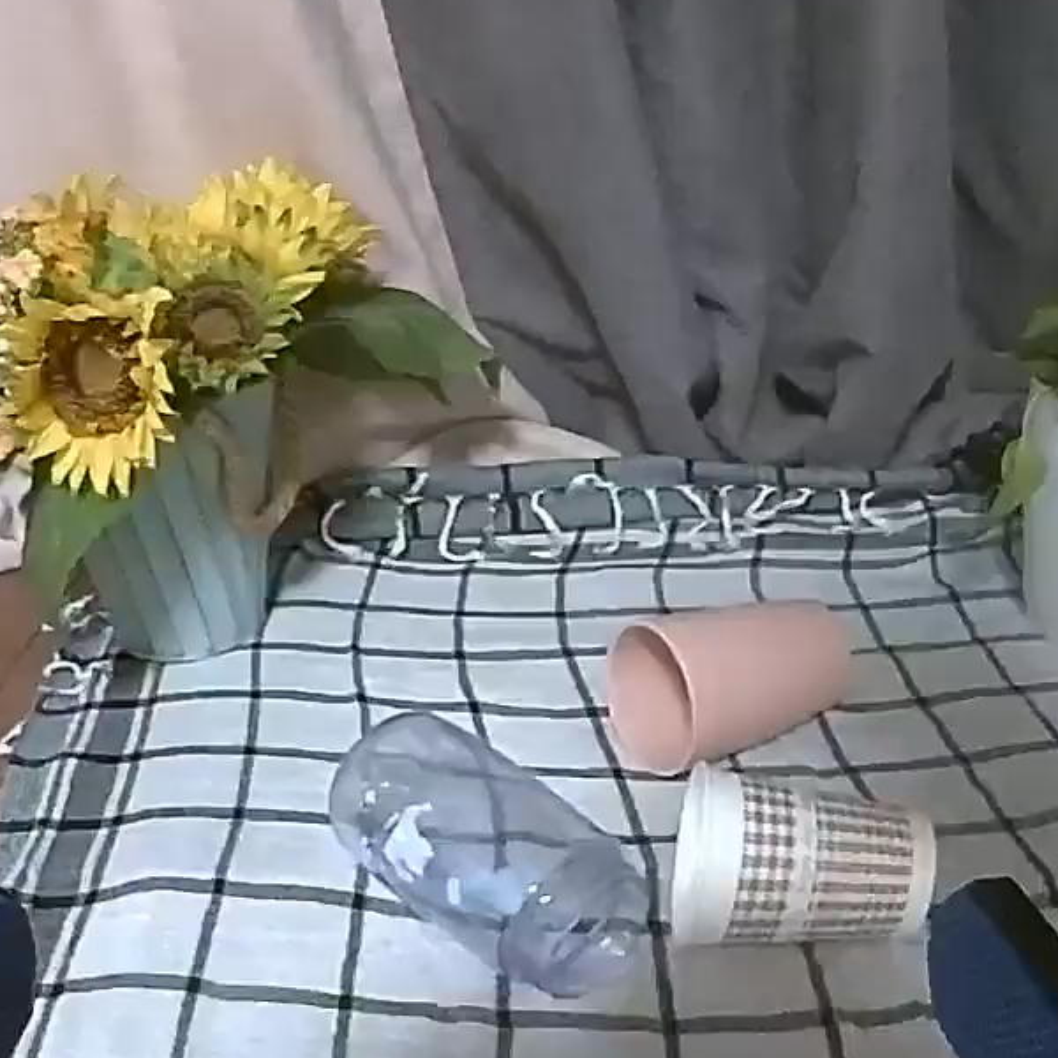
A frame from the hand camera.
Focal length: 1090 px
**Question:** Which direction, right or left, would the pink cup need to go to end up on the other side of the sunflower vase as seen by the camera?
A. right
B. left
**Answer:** B

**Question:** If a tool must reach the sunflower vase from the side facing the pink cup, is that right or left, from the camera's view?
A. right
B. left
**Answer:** A

